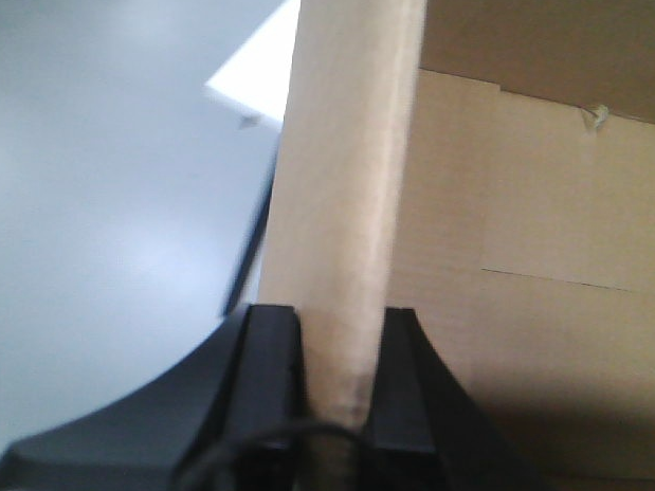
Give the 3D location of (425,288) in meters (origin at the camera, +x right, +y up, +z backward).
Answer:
(0.062, -0.027, -0.330)

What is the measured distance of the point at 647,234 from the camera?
37.2 centimetres

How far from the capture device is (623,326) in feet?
1.169

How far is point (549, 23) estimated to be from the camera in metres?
0.281

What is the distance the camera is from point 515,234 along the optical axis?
35.0 cm

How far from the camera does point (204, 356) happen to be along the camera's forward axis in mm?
89

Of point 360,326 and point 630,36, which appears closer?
point 360,326

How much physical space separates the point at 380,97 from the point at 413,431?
56 millimetres

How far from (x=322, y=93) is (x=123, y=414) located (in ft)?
0.297

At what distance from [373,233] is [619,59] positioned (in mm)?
294

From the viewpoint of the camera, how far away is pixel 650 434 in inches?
13.55

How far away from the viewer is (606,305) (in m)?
0.358

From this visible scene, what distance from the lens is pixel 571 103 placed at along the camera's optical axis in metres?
0.374

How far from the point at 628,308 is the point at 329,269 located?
0.333 meters

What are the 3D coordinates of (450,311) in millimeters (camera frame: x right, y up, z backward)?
(77, -42, -333)

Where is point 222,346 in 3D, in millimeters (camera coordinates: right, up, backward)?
(-18, -18, -92)

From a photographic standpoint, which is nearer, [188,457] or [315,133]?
[188,457]

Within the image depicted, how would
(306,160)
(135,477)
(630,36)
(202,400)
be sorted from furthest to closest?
(630,36)
(306,160)
(202,400)
(135,477)

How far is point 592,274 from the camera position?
35.6 centimetres

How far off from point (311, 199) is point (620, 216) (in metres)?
0.317

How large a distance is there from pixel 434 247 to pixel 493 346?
74 mm

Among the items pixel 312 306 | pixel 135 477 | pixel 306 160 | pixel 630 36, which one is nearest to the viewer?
pixel 135 477
